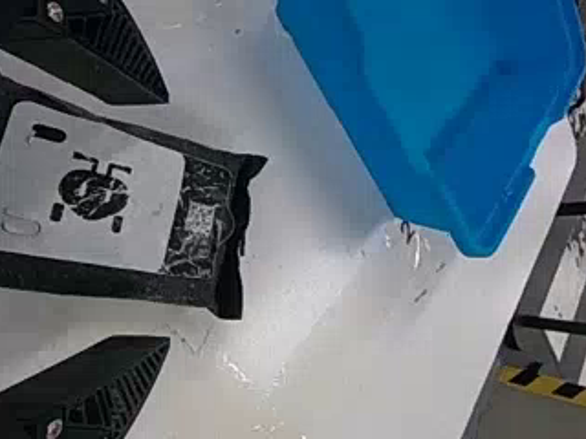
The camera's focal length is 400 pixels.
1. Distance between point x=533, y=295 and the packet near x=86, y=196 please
243.1cm.
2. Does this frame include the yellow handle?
No.
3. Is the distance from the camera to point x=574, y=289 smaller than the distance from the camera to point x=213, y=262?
No.
